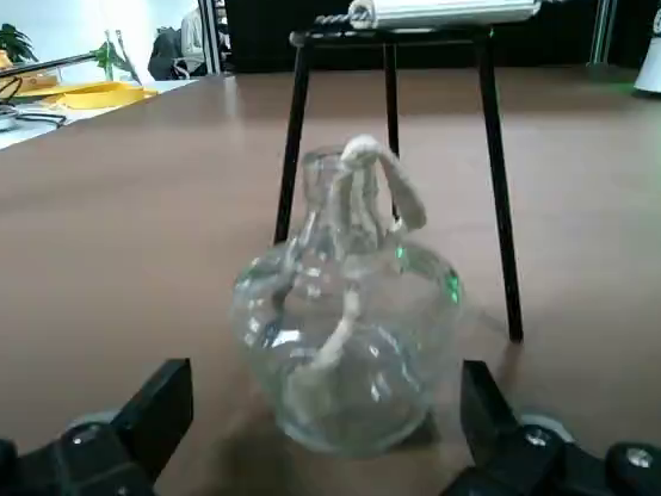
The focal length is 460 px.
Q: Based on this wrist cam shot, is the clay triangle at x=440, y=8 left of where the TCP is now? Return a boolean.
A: false
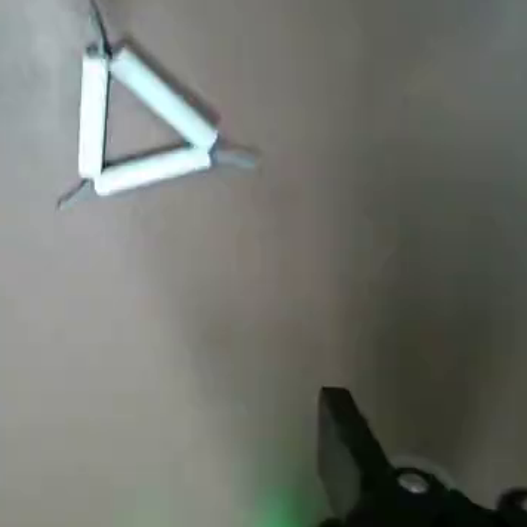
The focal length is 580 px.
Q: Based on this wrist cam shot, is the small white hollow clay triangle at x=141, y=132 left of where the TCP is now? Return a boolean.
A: true
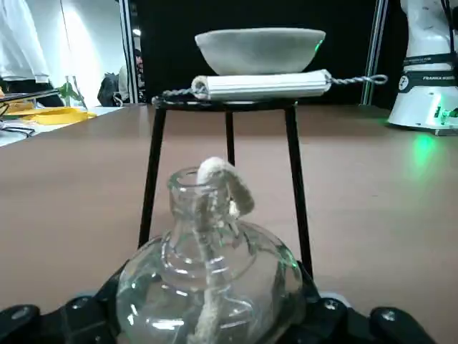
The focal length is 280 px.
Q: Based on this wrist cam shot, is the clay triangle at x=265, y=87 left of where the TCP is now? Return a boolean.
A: false
